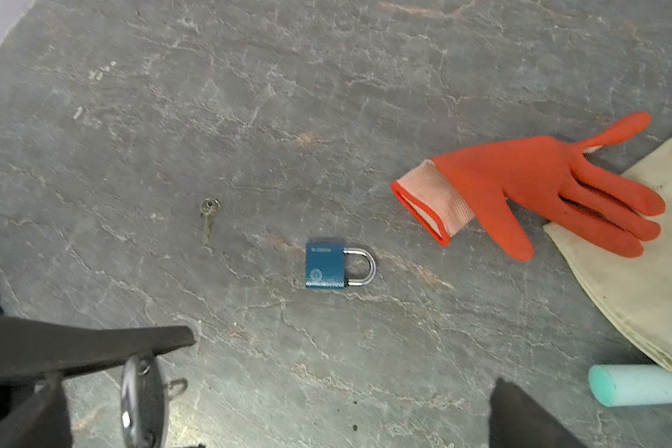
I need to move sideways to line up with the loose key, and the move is 66 mm to the left.
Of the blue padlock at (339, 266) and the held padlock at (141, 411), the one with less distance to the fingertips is the held padlock.
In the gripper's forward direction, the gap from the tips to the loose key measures 301 mm.
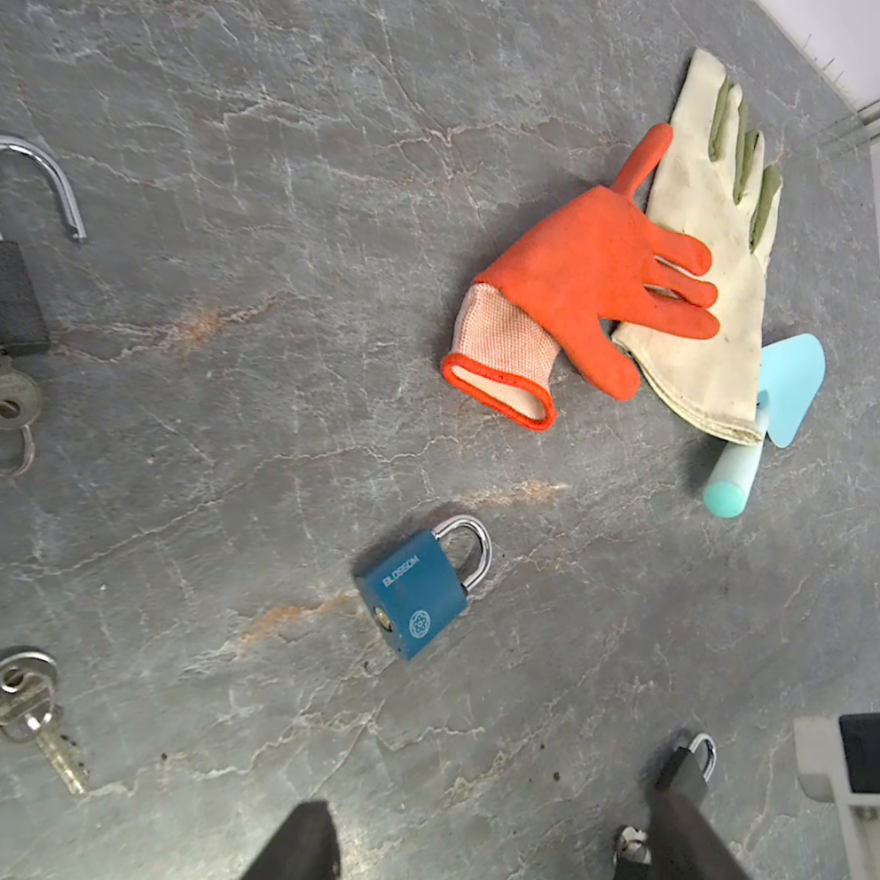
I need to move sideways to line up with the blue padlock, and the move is 21 mm to the left.
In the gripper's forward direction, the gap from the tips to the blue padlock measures 137 mm.
